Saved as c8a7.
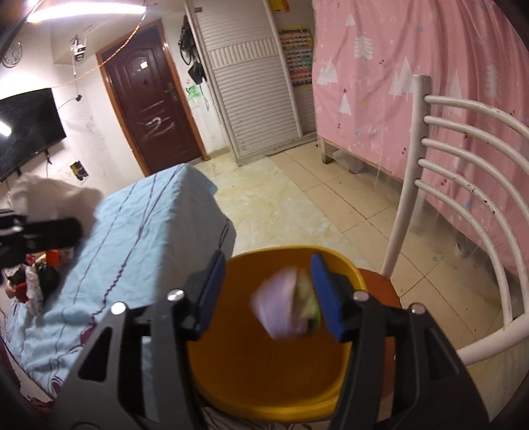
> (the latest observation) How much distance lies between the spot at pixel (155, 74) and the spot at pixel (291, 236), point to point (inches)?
93.0
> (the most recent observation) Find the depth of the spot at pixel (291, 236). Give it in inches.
45.8
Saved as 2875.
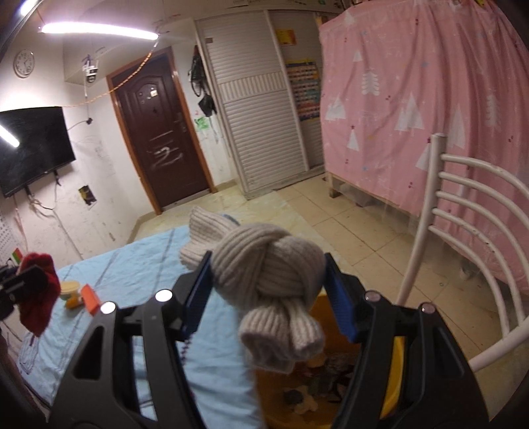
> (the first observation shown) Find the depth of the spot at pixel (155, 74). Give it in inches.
68.7
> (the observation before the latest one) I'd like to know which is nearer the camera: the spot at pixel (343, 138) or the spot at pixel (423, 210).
spot at pixel (423, 210)
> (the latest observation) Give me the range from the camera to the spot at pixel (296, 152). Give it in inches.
82.3
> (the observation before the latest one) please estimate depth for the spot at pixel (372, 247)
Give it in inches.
37.5
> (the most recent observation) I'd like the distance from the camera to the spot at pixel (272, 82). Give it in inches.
67.3
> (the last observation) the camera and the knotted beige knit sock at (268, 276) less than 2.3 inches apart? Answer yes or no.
No.
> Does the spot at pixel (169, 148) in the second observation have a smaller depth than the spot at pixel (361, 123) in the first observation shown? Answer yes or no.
No.
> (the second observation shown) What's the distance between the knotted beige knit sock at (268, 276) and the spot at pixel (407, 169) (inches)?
44.2
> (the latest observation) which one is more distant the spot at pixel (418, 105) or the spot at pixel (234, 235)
spot at pixel (418, 105)
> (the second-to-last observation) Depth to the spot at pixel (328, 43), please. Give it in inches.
39.9
